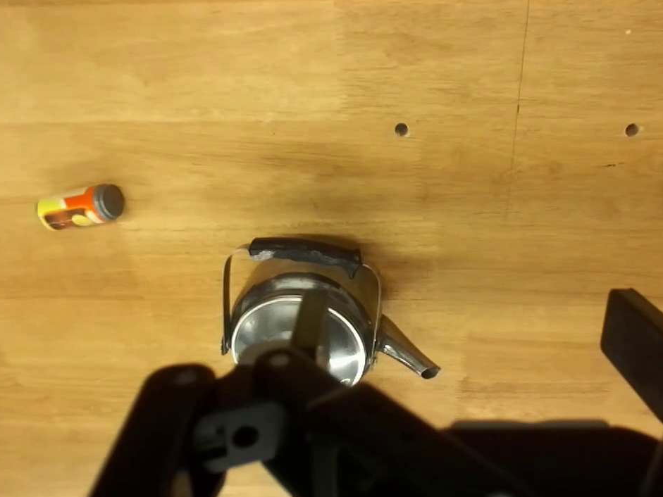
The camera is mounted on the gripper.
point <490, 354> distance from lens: 17.2 in
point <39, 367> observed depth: 20.3 in
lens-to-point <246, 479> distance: 21.7 in
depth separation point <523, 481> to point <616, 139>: 10.7 in
